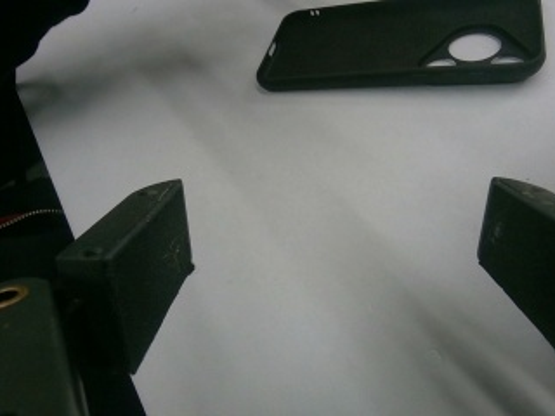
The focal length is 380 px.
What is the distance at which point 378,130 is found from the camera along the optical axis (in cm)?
20.0

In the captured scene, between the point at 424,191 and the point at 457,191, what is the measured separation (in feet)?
0.05

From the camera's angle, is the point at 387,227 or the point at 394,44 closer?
the point at 387,227

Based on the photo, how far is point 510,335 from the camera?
127 millimetres

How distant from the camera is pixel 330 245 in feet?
0.56

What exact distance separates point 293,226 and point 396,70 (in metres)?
0.11

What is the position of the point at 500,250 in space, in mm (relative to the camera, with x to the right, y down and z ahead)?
(54, 10, 88)

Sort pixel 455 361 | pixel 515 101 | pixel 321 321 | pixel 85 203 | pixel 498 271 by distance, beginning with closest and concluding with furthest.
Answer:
1. pixel 498 271
2. pixel 455 361
3. pixel 321 321
4. pixel 515 101
5. pixel 85 203

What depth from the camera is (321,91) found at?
0.763ft

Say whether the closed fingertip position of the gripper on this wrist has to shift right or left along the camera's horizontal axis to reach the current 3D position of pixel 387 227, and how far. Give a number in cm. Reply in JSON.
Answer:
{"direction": "right", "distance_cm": 3.2}

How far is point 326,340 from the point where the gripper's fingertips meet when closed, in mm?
59

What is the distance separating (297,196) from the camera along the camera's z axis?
19.3 cm

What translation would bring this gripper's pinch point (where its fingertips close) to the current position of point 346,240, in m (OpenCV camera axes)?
(0.013, 0.008, 0.059)

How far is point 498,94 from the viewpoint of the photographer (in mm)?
187

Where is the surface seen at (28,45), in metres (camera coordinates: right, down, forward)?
(-0.180, -0.118, 0.288)

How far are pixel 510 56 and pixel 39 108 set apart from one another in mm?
359

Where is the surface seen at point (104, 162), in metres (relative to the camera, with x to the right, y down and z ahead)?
(-0.115, -0.031, 0.263)

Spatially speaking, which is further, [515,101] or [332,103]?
[332,103]

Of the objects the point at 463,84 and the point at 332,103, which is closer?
the point at 463,84

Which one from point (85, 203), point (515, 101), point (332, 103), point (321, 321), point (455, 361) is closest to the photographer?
point (455, 361)

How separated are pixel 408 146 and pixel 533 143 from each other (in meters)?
0.06

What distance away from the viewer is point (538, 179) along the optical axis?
0.508ft

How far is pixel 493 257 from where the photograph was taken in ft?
0.30

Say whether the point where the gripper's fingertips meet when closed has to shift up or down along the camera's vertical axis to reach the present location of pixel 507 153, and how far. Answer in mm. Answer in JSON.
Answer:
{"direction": "up", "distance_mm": 32}

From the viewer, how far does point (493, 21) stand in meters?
0.21

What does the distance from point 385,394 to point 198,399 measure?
0.07 metres

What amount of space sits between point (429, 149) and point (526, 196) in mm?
106
